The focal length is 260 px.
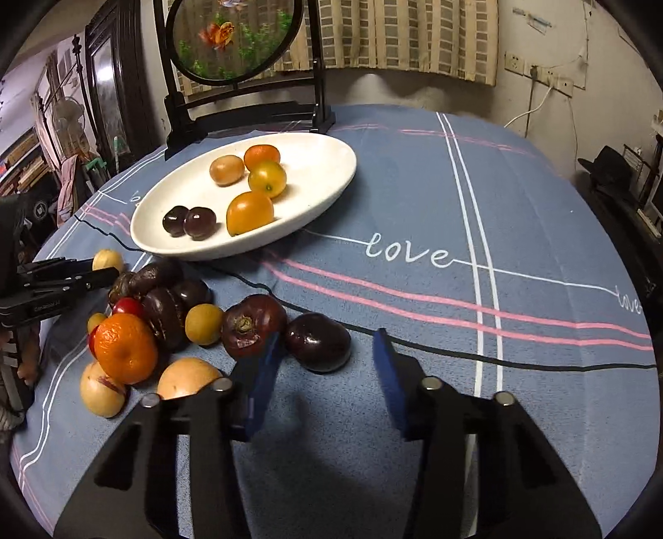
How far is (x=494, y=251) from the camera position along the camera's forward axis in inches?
6.71

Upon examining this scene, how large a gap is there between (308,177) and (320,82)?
9.09 inches

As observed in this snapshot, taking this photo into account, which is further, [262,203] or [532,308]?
[262,203]

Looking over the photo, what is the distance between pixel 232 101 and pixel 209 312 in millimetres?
1310

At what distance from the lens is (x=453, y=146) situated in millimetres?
305

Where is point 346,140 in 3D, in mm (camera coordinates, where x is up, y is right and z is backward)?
(200, 28, -356)

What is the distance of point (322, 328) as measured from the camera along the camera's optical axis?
0.415ft

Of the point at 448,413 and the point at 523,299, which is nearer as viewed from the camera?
the point at 448,413

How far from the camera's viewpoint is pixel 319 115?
1.222 ft

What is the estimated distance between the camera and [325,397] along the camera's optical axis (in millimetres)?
121

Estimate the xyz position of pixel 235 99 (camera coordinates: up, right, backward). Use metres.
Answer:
(0.859, -0.467, -1.007)

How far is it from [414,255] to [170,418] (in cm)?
17.7

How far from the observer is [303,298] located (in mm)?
169

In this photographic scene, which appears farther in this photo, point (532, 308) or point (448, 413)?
point (532, 308)

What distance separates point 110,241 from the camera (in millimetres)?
234

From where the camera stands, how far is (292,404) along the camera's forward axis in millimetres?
119

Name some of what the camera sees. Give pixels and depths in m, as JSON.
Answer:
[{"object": "dark plum", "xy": [318, 341], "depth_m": 0.122}]

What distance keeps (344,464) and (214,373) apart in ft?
0.26
